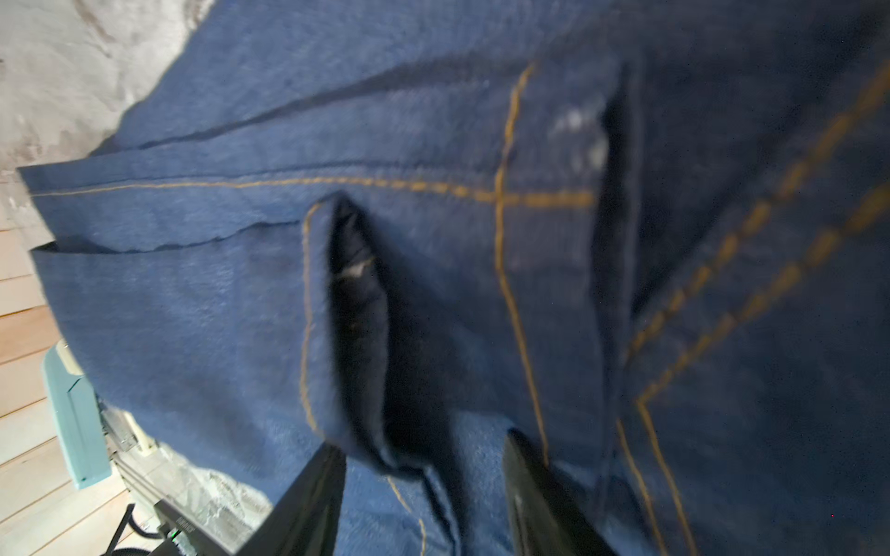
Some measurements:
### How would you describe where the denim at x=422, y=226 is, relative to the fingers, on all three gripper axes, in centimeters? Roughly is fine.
0 centimeters left, 6 centimeters up, 1 centimeter forward

